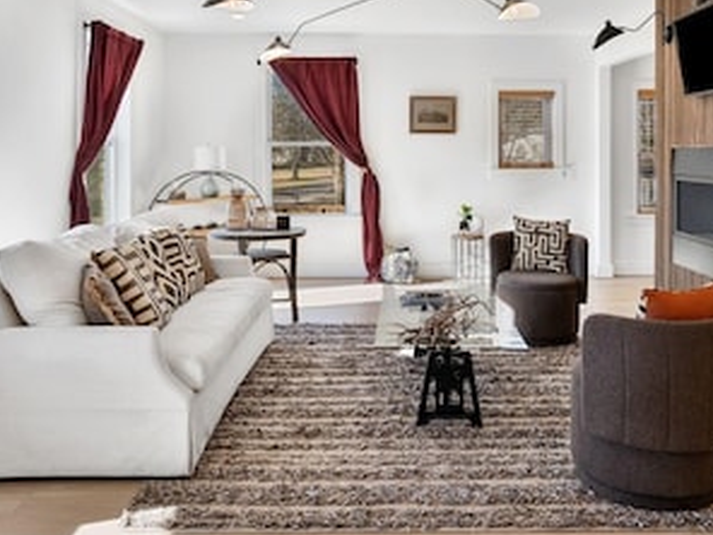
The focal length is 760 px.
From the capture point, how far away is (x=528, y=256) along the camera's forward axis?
556 centimetres

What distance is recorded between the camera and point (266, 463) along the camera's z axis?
3.33m

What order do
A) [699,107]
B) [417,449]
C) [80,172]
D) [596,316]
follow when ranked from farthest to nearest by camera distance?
1. [80,172]
2. [699,107]
3. [417,449]
4. [596,316]

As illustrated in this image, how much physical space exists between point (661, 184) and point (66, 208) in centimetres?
409

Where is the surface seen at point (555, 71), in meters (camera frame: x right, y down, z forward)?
(2.02, -2.00, 7.46)

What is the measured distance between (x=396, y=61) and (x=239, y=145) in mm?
1788

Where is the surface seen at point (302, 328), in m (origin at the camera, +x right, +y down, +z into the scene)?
(-0.38, 0.42, 5.60)

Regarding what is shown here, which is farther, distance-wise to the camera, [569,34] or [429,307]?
[569,34]

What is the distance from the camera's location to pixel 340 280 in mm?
7601

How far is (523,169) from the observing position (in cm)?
762

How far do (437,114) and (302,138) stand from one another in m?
1.38

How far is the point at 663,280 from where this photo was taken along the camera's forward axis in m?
5.13

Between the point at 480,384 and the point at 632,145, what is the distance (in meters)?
4.43

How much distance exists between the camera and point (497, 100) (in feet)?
24.7

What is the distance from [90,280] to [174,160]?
14.6 ft

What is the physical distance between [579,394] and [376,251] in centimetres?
462

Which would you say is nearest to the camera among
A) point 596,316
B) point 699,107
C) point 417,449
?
point 596,316

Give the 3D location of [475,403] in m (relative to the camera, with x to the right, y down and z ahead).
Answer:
(0.56, 0.62, 3.63)

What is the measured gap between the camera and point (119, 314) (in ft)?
11.1

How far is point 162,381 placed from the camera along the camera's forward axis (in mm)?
3164

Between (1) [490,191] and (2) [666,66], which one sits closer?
(2) [666,66]

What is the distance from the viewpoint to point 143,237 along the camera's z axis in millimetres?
4373

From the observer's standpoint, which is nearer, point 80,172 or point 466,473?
point 466,473
